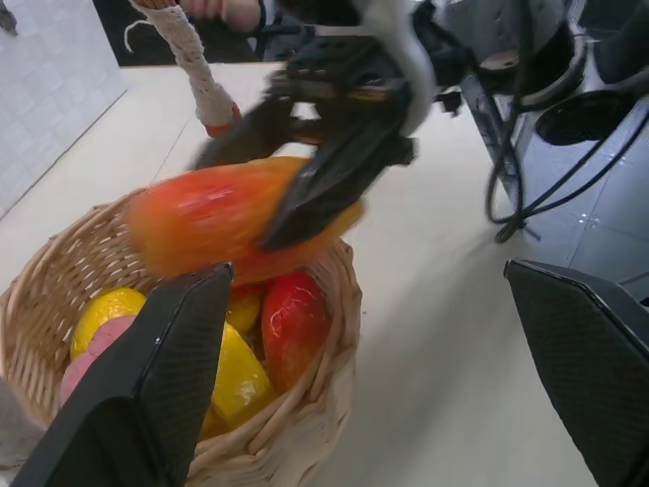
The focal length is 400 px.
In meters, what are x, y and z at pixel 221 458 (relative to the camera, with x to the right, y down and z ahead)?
(-0.038, 0.080, 0.148)

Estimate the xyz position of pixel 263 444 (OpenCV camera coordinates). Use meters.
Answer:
(-0.022, 0.072, 0.144)

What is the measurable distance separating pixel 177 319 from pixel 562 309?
73mm

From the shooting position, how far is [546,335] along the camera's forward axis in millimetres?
84

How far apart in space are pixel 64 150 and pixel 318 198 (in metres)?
0.480

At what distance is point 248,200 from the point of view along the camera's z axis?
0.432ft

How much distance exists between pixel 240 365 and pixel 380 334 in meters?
0.109

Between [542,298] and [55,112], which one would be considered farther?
[55,112]

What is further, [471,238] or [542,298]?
[471,238]

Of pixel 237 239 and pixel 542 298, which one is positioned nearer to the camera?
pixel 542 298

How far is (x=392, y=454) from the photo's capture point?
22.6cm

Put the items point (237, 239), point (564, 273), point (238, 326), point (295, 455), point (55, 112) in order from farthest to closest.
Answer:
point (55, 112)
point (238, 326)
point (295, 455)
point (237, 239)
point (564, 273)

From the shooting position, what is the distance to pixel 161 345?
6.2 cm

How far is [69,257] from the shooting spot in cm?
24.6

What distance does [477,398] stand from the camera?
24.6 centimetres

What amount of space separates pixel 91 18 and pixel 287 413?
0.558 metres

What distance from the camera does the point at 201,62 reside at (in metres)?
0.205

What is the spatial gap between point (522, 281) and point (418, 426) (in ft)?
0.570

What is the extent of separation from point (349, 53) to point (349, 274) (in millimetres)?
118

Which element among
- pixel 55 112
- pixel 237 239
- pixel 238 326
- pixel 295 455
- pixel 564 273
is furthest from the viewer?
pixel 55 112

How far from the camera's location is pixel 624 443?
2.47 inches

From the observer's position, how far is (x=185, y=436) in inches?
2.69

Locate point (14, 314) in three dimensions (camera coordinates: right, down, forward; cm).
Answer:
(-17.2, 3.8, 21.9)
